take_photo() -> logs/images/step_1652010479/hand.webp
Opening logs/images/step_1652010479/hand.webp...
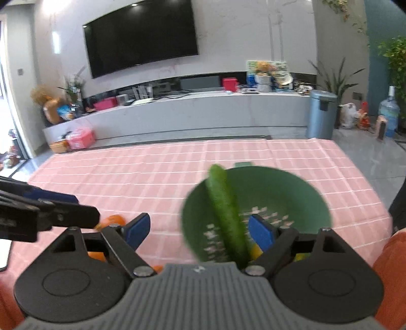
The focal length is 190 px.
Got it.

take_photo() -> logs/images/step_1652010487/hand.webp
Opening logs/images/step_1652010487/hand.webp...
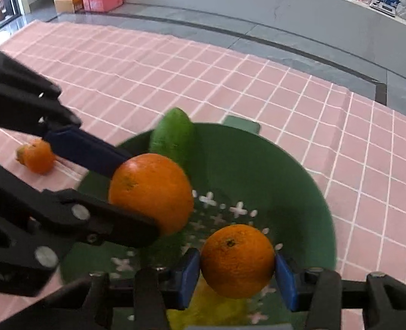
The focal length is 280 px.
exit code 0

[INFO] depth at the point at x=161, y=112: 0.4 m
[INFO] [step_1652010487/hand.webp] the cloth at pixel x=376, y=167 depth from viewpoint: 0.3 m
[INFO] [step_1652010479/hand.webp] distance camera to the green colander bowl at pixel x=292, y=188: 0.3 m
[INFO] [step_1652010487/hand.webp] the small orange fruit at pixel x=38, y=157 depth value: 0.3 m
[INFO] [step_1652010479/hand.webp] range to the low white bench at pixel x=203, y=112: 1.6 m
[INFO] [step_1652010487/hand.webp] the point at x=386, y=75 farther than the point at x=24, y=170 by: 0.9 m
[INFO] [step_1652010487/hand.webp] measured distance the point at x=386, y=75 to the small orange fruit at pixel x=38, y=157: 1.6 m
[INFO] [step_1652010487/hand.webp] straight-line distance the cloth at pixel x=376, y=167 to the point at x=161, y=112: 0.3 m
